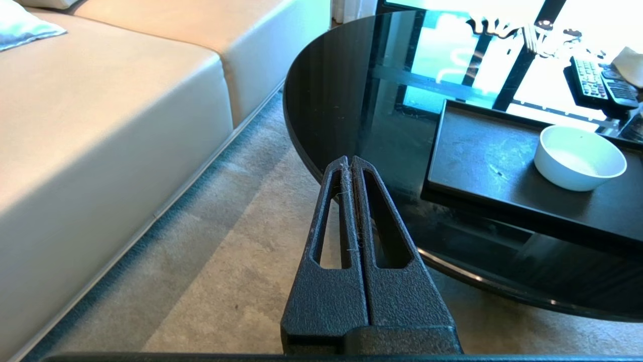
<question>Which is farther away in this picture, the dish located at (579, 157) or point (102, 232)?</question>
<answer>That's point (102, 232).</answer>
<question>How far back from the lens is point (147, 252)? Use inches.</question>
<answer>35.7 in.</answer>
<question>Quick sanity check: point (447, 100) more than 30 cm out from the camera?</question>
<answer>Yes.</answer>
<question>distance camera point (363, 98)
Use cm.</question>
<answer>Depth: 66.6 cm.</answer>
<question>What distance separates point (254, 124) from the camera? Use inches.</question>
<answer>51.3 in or so.</answer>
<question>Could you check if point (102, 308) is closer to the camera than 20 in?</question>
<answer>No.</answer>
